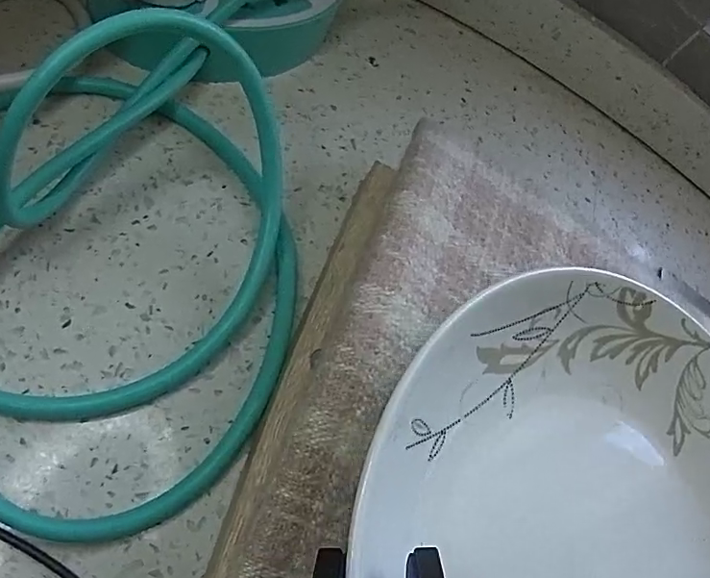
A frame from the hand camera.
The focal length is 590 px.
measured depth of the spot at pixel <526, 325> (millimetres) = 166
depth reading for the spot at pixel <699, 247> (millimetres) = 316
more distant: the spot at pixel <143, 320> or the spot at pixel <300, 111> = spot at pixel <300, 111>
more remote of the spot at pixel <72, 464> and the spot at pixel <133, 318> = spot at pixel <133, 318>
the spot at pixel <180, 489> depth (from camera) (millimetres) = 156
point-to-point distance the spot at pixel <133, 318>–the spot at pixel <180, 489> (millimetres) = 57
